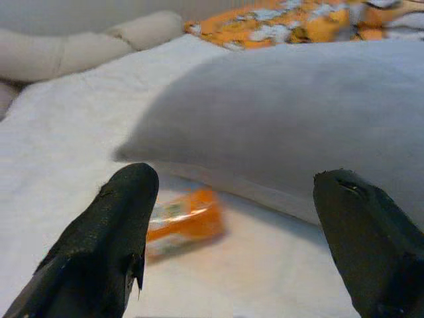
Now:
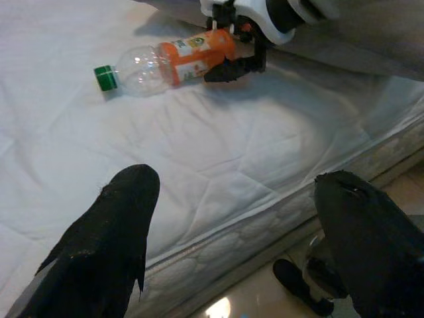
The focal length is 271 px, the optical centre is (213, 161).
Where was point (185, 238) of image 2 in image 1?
out of view
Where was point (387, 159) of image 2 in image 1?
out of view
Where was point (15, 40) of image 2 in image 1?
[27, 193]
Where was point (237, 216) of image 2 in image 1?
out of view
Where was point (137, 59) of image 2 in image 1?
hidden
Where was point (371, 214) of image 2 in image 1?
on the gripper
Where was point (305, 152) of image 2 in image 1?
out of view
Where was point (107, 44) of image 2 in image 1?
hidden
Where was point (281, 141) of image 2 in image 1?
out of view
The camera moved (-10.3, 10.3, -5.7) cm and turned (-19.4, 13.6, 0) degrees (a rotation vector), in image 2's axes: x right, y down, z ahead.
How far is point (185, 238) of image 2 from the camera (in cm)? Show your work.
Match in image 1: out of view, so can't triangulate
Depth by eye ≈ 31.0 cm
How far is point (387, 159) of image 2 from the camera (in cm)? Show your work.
Match in image 1: out of view, so can't triangulate
Depth by eye ≈ 55.1 cm
